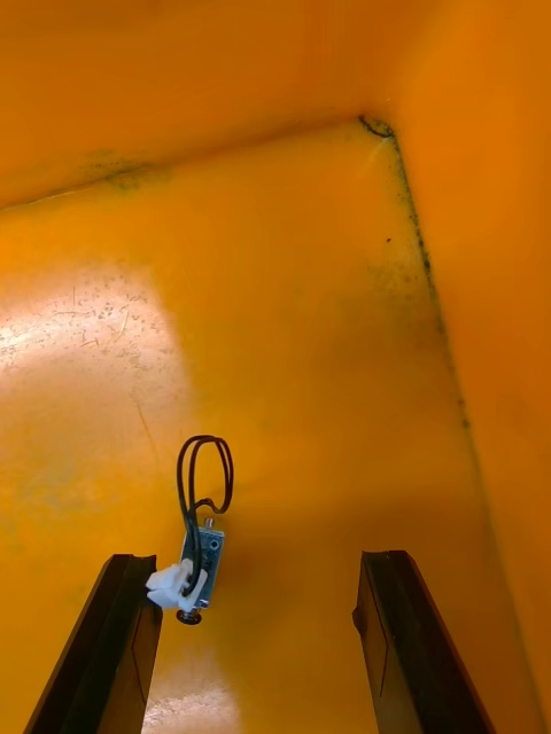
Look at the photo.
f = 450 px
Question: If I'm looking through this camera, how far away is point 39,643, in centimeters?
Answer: 13.0

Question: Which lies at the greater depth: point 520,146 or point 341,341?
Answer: point 341,341

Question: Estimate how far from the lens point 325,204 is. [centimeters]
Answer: 13.2

